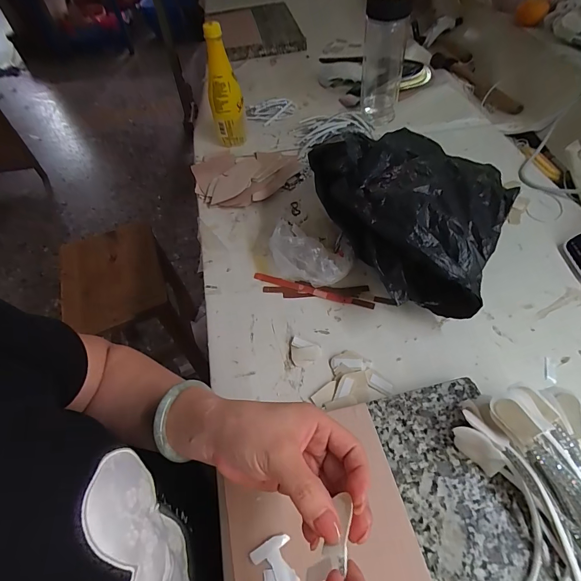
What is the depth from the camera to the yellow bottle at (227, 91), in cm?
66.2
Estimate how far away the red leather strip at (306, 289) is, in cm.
49.9
